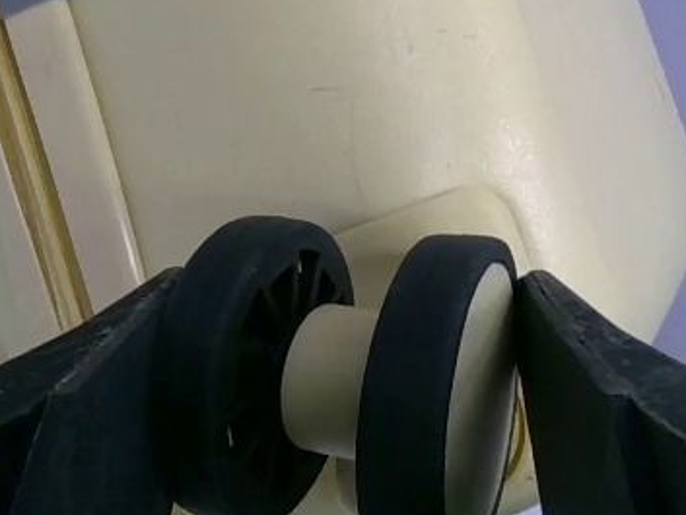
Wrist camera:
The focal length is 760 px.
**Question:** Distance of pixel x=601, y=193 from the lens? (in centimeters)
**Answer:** 21.5 centimeters

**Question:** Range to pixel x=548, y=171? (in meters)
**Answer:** 0.189 meters

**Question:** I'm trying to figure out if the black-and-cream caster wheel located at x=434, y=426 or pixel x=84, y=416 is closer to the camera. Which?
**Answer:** Pixel x=84, y=416

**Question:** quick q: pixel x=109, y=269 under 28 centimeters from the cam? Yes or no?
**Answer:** Yes

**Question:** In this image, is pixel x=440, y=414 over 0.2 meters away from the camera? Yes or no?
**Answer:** No

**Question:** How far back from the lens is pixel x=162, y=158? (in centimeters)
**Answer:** 19.2 centimeters

